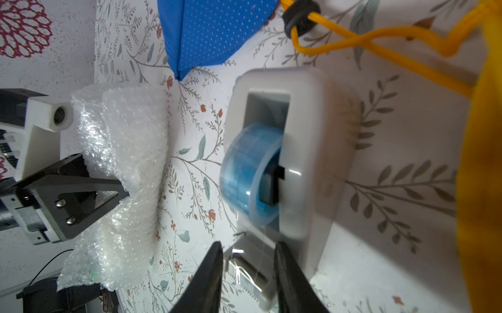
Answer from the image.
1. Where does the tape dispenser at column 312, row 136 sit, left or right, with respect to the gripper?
Right, no doubt.
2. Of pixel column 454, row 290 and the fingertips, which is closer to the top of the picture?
The fingertips are nearer the top of the picture than pixel column 454, row 290.
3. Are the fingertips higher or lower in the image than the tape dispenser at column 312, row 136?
In the image, the fingertips appear lower than the tape dispenser at column 312, row 136.
